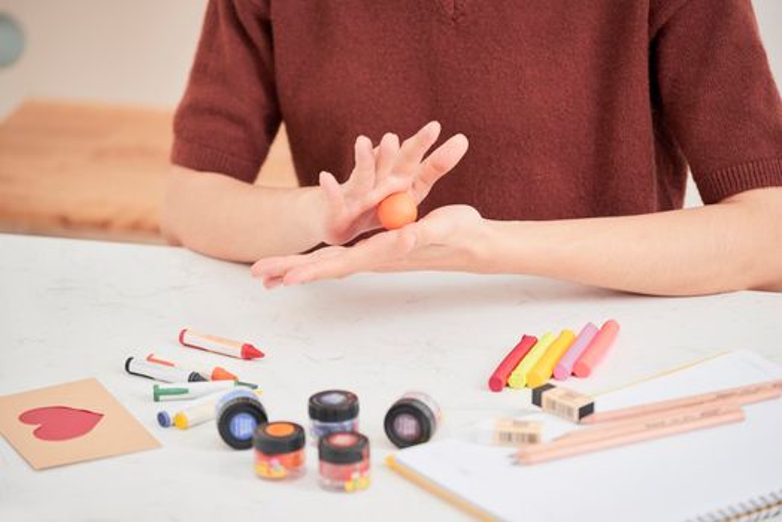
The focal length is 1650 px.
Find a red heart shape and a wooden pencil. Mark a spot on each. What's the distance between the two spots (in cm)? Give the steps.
Red heart shape: pixel (60, 422), depth ≈ 122.3 cm
Wooden pencil: pixel (630, 437), depth ≈ 116.6 cm
Difference in the image plane ≈ 41.4 cm
Depth difference = 122.3 − 116.6 = 5.7 cm
Total distance = √(difference in the image plane² + depth difference²) = √(41.4² + 5.7²) = 41.8 cm
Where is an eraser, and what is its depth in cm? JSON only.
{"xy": [563, 401], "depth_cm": 120.5}
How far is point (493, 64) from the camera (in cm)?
165.2
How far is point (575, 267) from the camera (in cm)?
145.9
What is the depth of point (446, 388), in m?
1.275
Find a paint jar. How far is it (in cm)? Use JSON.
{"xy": [343, 461], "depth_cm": 111.1}
